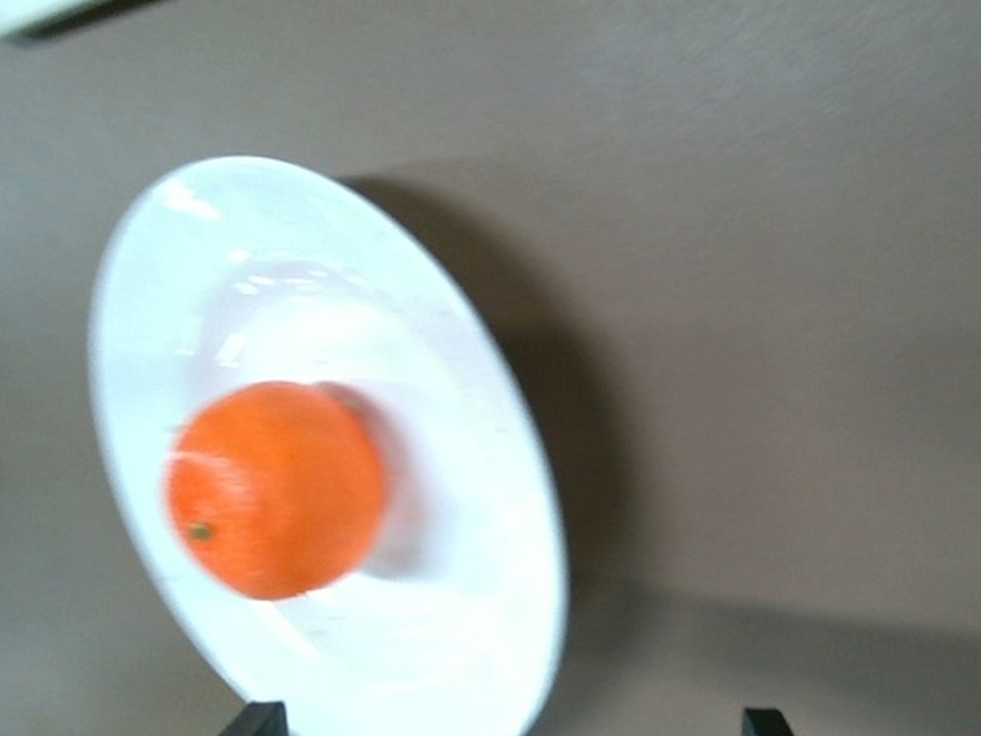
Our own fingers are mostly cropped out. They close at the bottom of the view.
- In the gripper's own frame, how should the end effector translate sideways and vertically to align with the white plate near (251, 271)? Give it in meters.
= 0.099 to the left / 0.107 up
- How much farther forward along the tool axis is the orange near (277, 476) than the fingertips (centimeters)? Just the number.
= 8.1
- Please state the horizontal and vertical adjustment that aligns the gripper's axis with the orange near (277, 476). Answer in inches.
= 3.1 to the left / 1.6 up
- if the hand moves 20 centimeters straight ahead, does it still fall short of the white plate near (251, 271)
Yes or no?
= no
